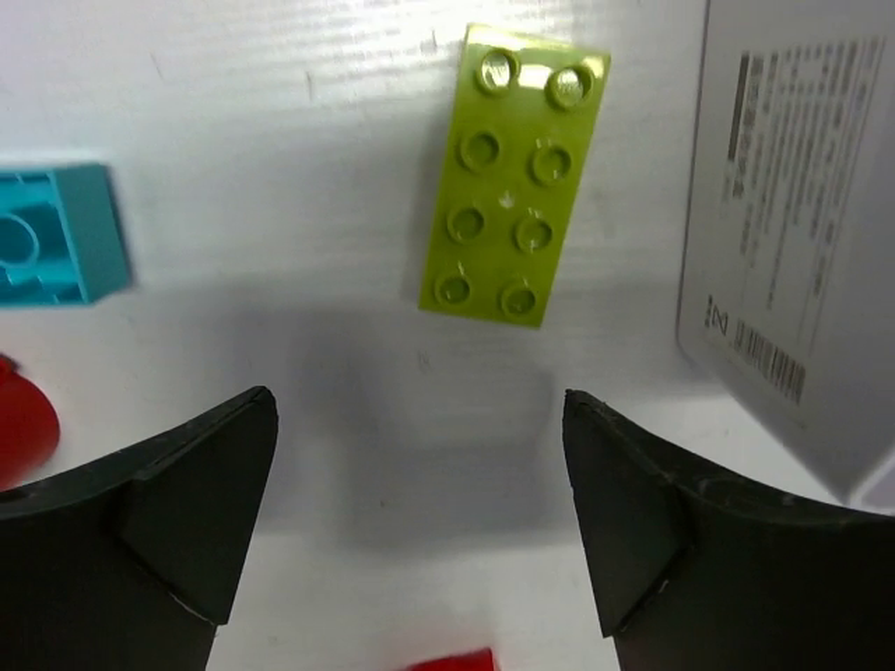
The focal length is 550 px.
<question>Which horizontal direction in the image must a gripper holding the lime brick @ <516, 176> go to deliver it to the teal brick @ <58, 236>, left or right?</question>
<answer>left</answer>
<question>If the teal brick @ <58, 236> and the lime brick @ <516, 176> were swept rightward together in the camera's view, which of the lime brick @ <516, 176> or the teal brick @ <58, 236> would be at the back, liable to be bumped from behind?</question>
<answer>the teal brick</answer>
